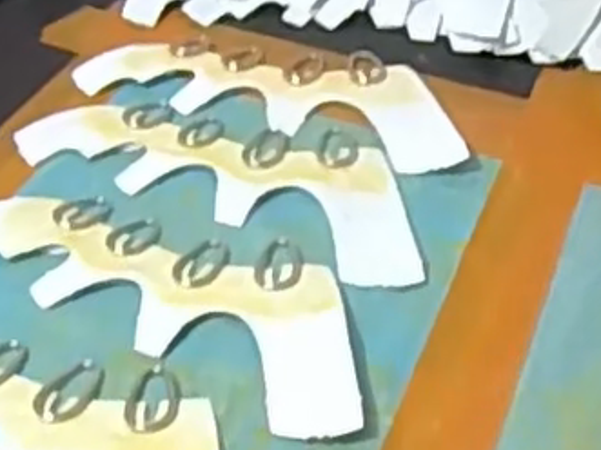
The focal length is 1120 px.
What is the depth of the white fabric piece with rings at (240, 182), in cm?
56.8
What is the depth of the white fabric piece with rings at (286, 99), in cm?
61.8
